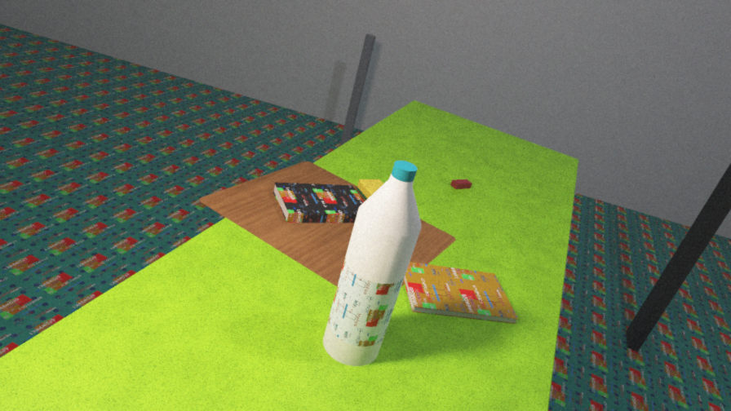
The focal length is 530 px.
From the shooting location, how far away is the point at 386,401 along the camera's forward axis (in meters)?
0.740

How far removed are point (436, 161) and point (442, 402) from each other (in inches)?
36.55

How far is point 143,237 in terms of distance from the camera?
2.468 m

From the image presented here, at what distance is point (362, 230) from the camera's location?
0.692 meters

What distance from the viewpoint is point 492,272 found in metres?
1.109

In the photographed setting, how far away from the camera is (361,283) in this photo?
71.7 cm

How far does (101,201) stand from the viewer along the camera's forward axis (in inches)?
103.98

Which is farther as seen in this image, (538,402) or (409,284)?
(409,284)

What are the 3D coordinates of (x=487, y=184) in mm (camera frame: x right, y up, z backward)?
(350, 60, -1524)

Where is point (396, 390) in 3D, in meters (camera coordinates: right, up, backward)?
(0.045, -0.265, -0.763)

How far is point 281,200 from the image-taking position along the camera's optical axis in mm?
1126

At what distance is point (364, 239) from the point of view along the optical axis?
0.693 m

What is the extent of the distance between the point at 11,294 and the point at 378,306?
1.837 meters

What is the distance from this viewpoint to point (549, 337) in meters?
0.962

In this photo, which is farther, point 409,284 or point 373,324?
point 409,284

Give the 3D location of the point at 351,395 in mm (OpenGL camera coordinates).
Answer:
(-20, -263, -734)

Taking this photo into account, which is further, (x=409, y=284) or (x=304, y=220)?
(x=304, y=220)

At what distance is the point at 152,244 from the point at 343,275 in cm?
194.9

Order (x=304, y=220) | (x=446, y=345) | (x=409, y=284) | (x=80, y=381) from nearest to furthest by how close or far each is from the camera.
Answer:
1. (x=80, y=381)
2. (x=446, y=345)
3. (x=409, y=284)
4. (x=304, y=220)

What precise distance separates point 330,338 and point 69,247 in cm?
193.5

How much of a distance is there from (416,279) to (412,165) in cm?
36.9

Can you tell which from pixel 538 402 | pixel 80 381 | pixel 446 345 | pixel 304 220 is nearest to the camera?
pixel 80 381

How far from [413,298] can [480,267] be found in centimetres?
23.7
